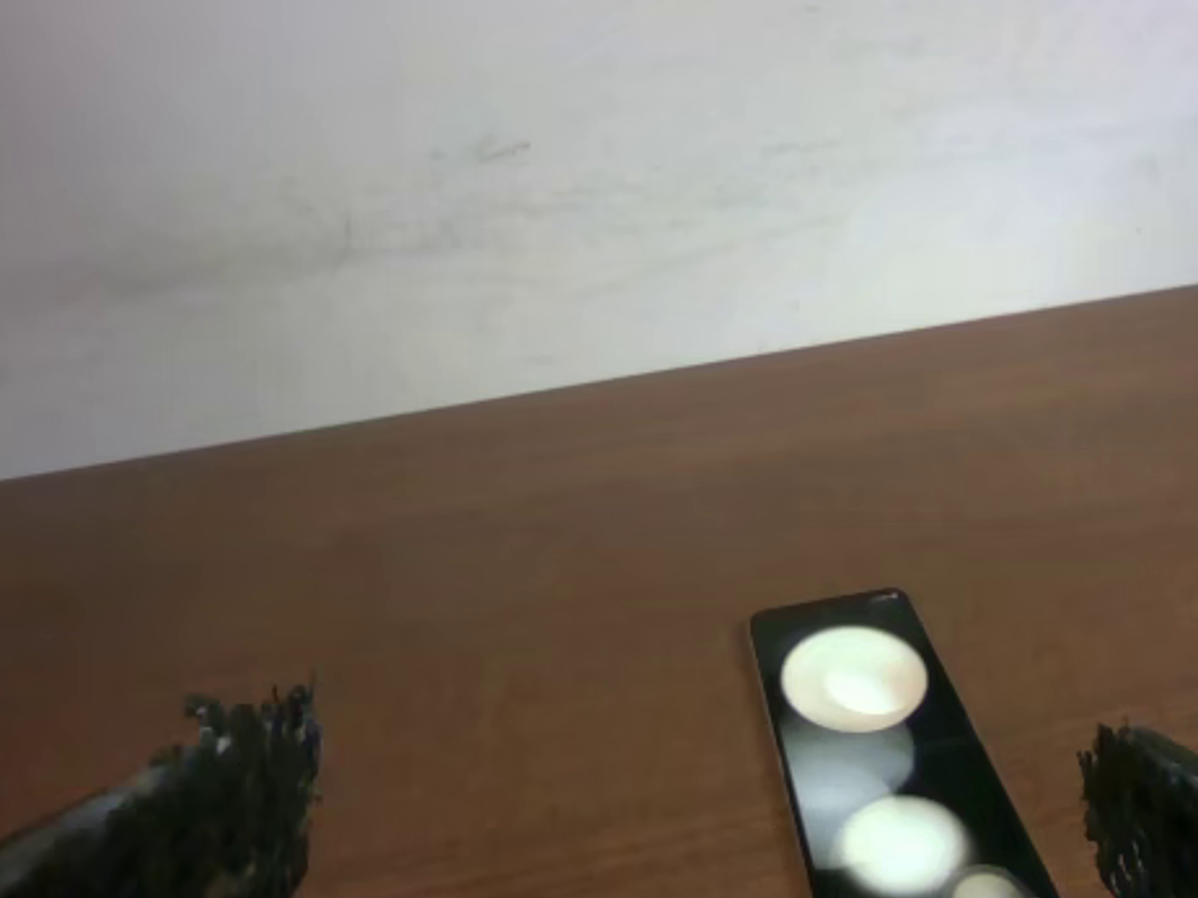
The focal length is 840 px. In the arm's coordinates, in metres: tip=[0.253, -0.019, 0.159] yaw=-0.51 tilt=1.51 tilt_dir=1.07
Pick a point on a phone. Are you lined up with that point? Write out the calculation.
Phone: pixel (919, 857)
Going straight down, the gripper lands: below the image
Error right in the image ≈ 0.041 m
Error up in the image ≈ 0.100 m
Image right, in the arm's axes = (cos(yaw), sin(yaw)) = (cos(-0.51), sin(-0.51)) = (0.873, -0.488)
Image up, in the arm's axes = (-sin(yaw), cos(yaw)) = (0.488, 0.873)
Move = error right × image right + error up × image up = 0.041 × (0.873, -0.488) + 0.100 × (0.488, 0.873) = (0.085, 0.067) m
New position = tip + move = (0.253, -0.019) + (0.085, 0.067) = (0.338, 0.048) m
Distance to move = √(0.085² + 0.067²) = 0.108 m
Lined up (within 0.02 m)? 0.108 ≥ 0.02, so no
